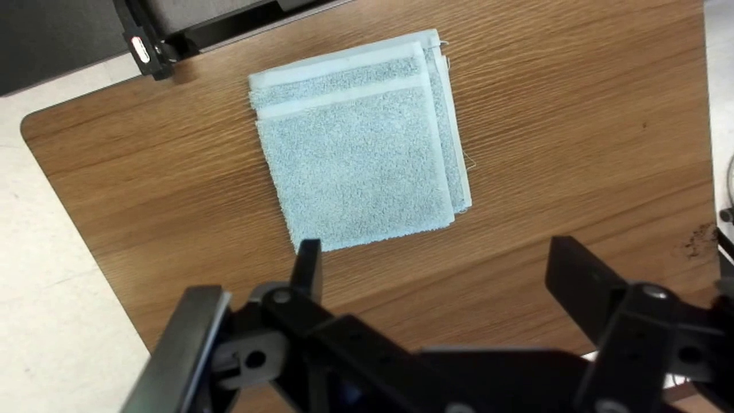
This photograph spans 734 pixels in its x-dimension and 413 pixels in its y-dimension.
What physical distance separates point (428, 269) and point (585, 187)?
0.576 feet

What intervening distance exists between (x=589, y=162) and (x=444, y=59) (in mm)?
178

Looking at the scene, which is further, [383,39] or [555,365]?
[383,39]

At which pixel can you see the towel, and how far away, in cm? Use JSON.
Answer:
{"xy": [355, 155], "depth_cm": 37.2}

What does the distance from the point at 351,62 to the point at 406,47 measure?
48 mm

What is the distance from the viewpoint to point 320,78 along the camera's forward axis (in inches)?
13.92

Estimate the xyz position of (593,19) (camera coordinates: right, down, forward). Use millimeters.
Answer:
(198, -167, 372)

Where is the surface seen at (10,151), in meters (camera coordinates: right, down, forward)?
(-0.322, -0.051, 0.379)

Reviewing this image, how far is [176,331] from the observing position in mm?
97

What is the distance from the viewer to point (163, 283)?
1.367ft

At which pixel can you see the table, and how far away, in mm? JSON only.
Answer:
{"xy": [585, 149], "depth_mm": 407}

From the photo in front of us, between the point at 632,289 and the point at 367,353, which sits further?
the point at 632,289

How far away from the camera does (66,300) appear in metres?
0.420

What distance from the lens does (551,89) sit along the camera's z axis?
38.8 cm

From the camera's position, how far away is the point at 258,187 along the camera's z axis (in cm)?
39.8

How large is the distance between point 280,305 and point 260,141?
29.9 cm

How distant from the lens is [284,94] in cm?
35.4

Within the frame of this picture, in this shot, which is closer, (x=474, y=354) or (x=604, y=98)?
(x=474, y=354)

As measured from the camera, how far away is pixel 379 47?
0.358 metres
